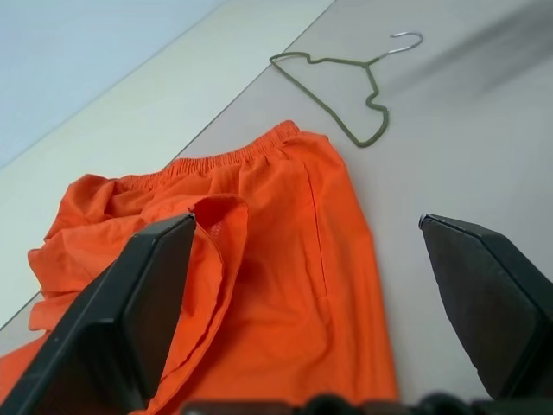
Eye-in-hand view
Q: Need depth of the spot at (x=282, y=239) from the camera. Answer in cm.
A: About 25.8 centimetres
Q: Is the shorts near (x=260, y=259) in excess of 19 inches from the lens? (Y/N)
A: N
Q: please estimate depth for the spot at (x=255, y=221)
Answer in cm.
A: About 26.7 centimetres
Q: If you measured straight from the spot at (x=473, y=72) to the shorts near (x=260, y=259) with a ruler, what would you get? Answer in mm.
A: About 280 millimetres
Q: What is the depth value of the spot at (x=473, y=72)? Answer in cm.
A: About 33.2 centimetres
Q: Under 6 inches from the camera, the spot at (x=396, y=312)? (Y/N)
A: N
